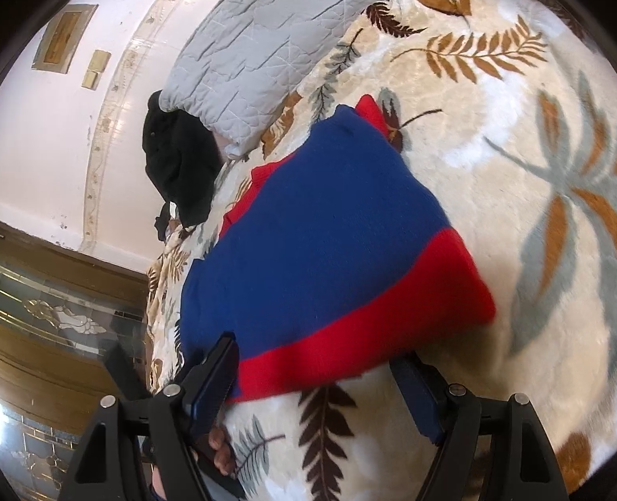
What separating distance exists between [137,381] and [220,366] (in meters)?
0.145

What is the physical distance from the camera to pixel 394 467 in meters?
0.086

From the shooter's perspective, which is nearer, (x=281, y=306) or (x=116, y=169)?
(x=281, y=306)

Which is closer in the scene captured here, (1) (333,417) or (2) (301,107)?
(1) (333,417)

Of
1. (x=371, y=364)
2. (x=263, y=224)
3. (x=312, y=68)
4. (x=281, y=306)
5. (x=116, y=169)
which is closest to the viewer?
(x=371, y=364)

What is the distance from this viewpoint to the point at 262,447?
16.1 centimetres

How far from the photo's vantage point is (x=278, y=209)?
9.49 inches

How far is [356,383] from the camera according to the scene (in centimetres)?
12.8

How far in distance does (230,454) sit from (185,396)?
21.1cm

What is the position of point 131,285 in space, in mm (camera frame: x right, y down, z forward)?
(-1044, 177, 1149)

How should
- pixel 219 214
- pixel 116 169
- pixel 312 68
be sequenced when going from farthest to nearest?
pixel 116 169 > pixel 219 214 > pixel 312 68

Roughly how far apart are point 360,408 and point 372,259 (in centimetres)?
8.8

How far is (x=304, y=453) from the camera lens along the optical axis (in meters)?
0.129

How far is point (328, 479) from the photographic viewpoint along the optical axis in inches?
4.22

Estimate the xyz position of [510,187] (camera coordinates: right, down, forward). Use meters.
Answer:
(0.106, -0.037, 0.094)

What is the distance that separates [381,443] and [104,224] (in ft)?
4.892

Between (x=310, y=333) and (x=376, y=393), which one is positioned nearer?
(x=376, y=393)

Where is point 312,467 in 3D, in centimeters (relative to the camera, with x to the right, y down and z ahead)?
(0.2, 15.0, 12.0)

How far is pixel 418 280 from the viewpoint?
0.102 meters

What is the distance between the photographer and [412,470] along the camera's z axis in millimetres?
78

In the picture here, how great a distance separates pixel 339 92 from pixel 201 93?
31.8 cm

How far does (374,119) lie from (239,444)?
13.28 inches

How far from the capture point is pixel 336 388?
0.445 ft
